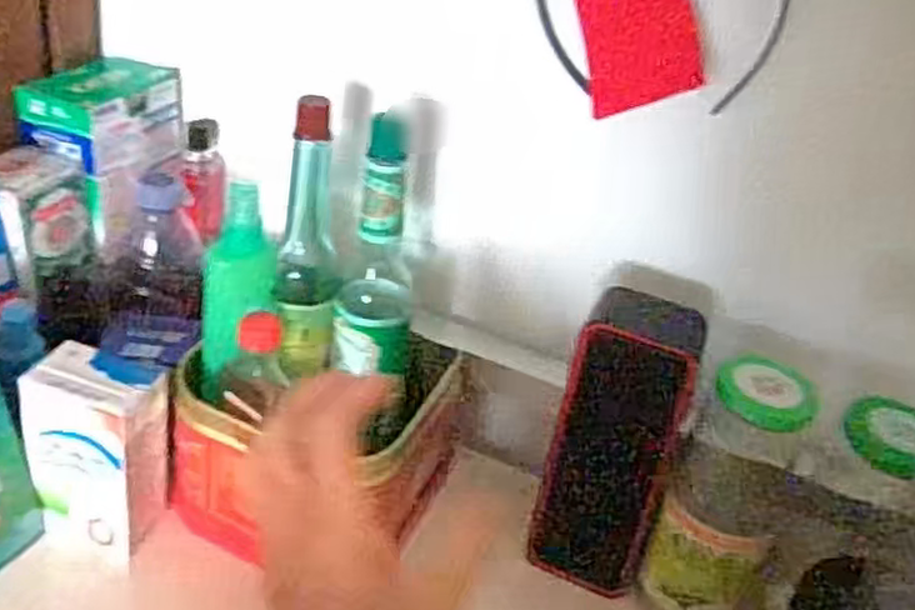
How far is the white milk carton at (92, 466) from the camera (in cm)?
49.3
